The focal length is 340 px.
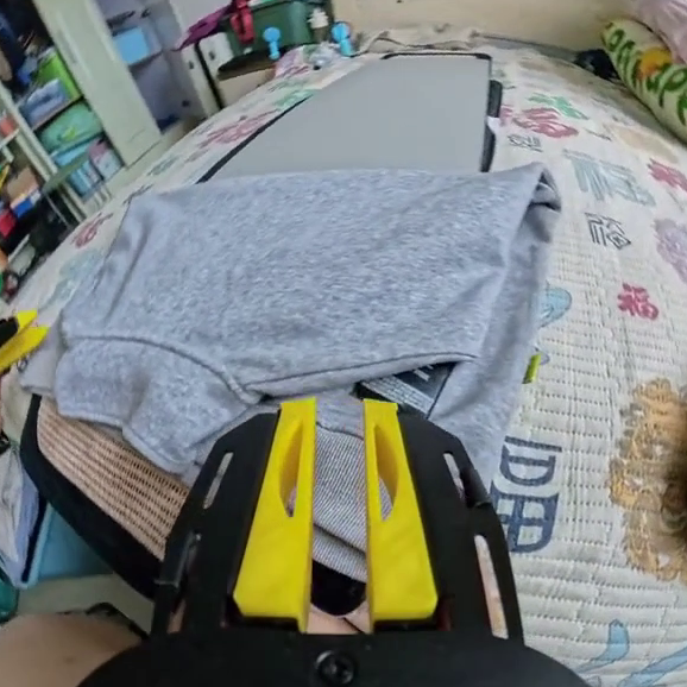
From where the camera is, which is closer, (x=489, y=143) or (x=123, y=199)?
(x=489, y=143)

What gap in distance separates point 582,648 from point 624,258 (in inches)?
19.33

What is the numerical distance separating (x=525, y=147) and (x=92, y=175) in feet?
11.756

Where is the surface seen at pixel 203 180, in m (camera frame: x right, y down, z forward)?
(-0.335, -0.414, 0.756)

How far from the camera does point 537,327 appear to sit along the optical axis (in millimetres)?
333

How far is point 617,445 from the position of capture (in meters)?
0.250

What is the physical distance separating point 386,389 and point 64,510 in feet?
1.548

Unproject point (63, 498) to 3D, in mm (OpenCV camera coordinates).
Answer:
(-404, 197, 343)

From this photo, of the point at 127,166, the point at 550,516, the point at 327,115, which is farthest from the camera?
the point at 127,166

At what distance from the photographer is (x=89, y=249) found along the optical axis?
2.452ft

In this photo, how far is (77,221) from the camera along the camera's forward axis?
242.6 centimetres

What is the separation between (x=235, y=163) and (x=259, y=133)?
220 mm

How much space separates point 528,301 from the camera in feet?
1.156

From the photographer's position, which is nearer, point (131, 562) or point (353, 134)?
point (131, 562)

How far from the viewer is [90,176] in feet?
8.302

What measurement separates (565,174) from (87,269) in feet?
3.403

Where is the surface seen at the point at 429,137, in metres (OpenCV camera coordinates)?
(0.173, -0.433, 0.632)

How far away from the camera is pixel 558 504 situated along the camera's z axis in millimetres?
230

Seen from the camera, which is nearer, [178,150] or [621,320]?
[621,320]

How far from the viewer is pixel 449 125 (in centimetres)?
66.7

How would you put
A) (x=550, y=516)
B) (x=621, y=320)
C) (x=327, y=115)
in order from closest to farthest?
(x=550, y=516) → (x=621, y=320) → (x=327, y=115)

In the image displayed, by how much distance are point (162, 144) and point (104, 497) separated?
384.3 centimetres

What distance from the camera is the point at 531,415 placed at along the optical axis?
11.15 inches
